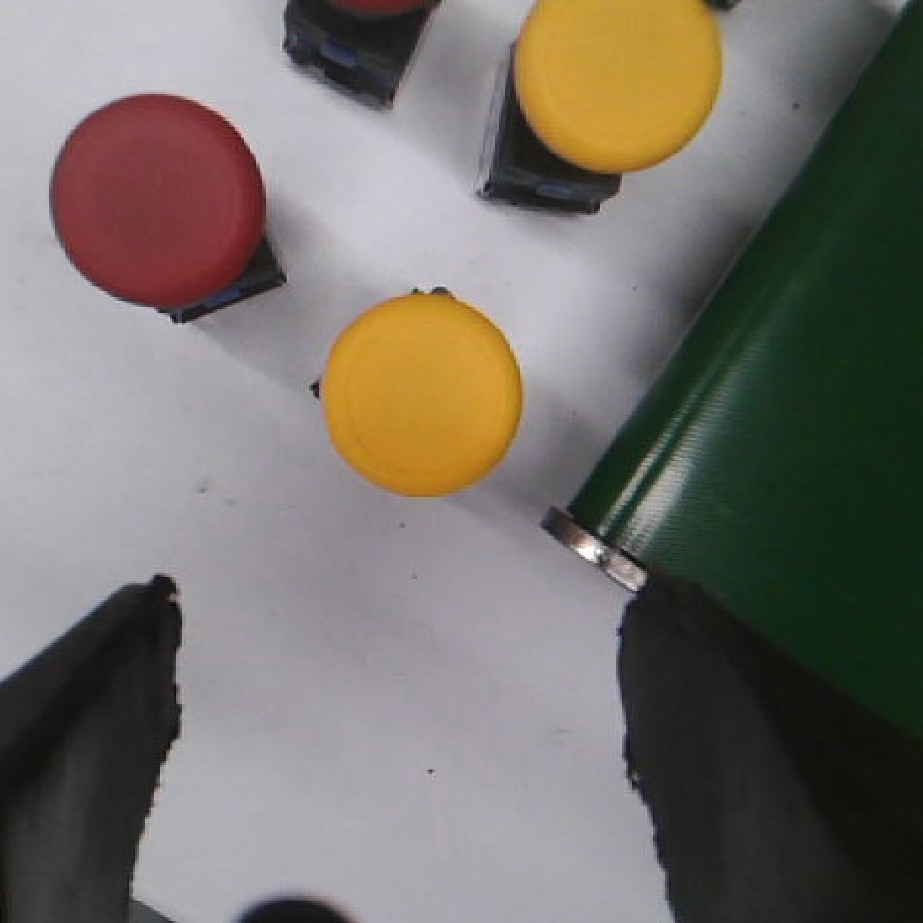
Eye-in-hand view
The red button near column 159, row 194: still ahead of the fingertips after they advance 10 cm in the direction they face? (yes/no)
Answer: No
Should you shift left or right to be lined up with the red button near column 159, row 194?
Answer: left
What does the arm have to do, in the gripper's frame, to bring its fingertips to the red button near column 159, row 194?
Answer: Left: 4.3 cm, up: 5.0 cm, forward: 8.2 cm
